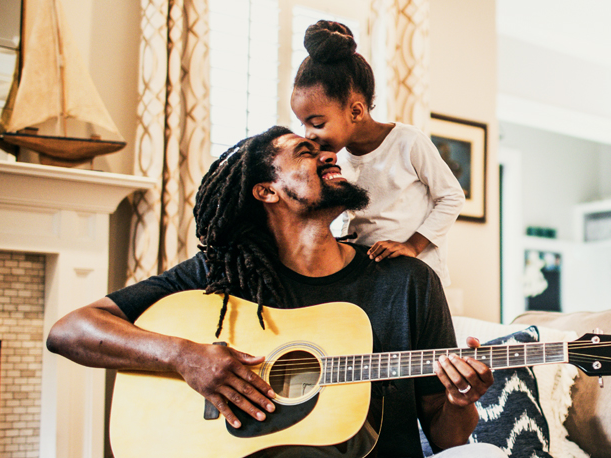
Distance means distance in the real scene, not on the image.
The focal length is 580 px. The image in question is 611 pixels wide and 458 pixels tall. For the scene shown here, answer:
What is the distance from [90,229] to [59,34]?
705 mm

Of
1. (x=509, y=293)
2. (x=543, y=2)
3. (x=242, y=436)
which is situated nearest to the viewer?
(x=242, y=436)

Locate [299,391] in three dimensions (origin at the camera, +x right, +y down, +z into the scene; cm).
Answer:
(-1, 32, 114)

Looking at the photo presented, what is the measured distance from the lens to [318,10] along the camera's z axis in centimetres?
282

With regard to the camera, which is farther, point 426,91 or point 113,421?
point 426,91

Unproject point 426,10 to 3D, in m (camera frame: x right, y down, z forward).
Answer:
(0.59, -1.06, 2.80)

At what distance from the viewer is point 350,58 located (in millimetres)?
1544

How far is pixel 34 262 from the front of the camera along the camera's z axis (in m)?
2.10

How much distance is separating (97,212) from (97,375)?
577 millimetres

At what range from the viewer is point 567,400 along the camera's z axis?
5.46 ft

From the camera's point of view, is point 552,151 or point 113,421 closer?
point 113,421

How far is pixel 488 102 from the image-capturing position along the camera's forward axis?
3181mm

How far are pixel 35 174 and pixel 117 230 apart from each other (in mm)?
419

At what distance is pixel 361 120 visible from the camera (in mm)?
1565

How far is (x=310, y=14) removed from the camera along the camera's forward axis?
278cm

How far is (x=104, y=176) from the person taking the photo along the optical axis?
2.03 meters

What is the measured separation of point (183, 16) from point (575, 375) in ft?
6.46

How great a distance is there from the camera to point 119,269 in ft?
7.48

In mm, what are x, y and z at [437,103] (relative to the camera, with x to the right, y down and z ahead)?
(692, -658, 3032)

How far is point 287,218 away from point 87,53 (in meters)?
1.37

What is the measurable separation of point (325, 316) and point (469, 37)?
247cm

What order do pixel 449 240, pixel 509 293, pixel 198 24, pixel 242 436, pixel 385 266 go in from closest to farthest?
pixel 242 436, pixel 385 266, pixel 198 24, pixel 449 240, pixel 509 293

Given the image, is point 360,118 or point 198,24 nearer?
point 360,118
